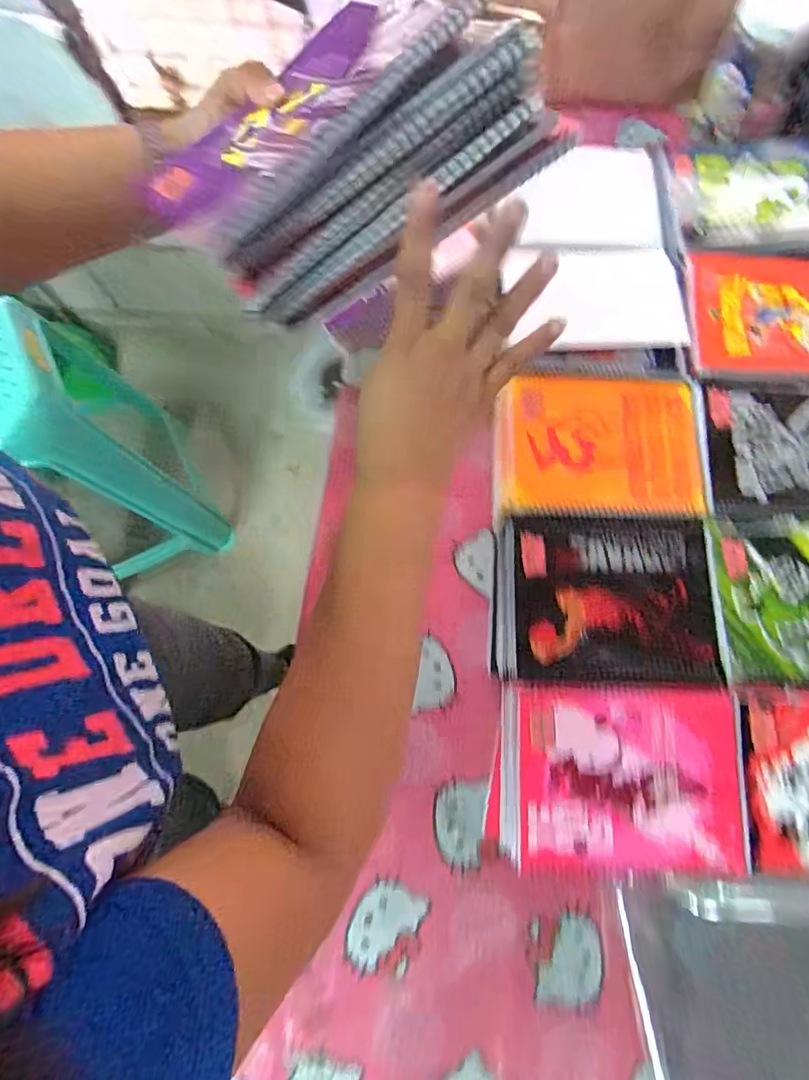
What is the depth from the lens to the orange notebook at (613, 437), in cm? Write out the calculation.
Opposite edges: (492, 461), (708, 461)
Real size across the line of sight ≈ 22.7 cm
Size in the image = 708 - 492 = 216 px
Focal length ≈ 520 px
Distance = focal length · real size / size in the image = 520 · 22.7 / 216 = 54.6 cm
